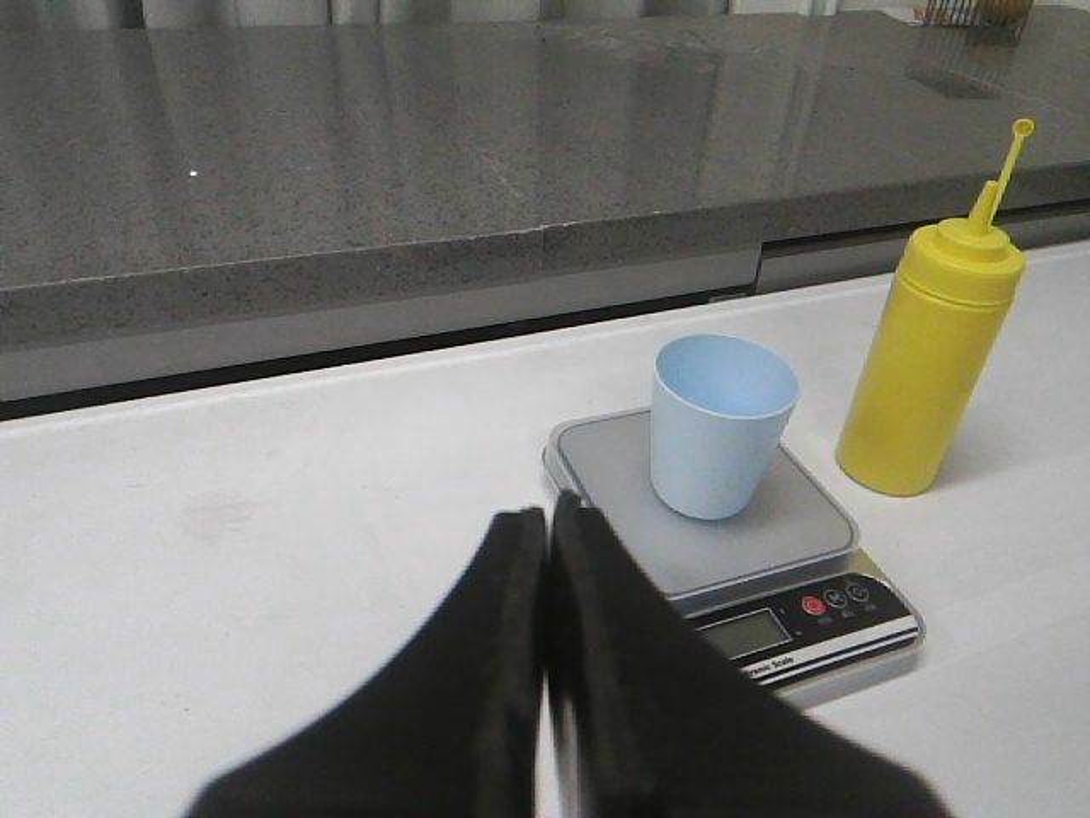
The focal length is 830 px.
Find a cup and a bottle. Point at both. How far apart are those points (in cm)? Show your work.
Cup: at (724, 392), depth ≈ 46.3 cm
Bottle: at (959, 271), depth ≈ 45.7 cm
Offset in the image plane ≈ 14.2 cm
Depth offset = 46.3 − 45.7 = 0.6 cm
Straight-line distance = √(offset in the image plane² + depth offset²) = √(14.2² + 0.6²) = 14.2 cm
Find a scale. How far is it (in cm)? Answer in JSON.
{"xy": [774, 580], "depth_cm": 44.1}
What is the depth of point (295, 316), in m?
0.59
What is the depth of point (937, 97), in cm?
95.6
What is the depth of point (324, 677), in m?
0.41
